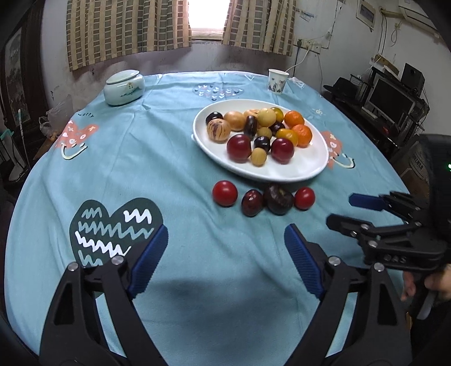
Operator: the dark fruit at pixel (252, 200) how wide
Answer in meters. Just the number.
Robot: 0.03
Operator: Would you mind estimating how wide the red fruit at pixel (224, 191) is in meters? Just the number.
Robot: 0.03
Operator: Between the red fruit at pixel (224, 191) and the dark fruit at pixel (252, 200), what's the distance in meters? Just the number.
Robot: 0.04
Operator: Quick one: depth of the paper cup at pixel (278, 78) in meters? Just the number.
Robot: 0.49
